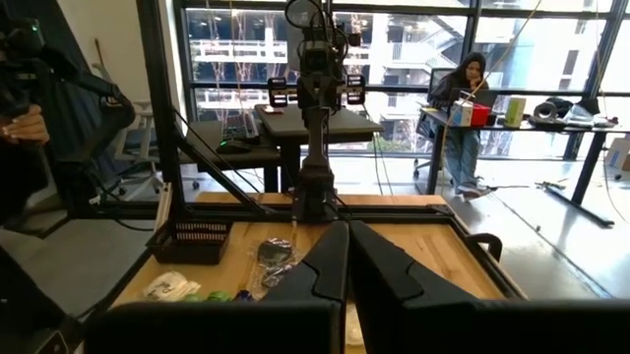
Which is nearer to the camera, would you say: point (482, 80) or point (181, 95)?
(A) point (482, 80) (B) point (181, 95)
A

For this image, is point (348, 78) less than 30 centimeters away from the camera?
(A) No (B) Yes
A

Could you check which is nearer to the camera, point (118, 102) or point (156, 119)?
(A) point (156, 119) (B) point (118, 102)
A

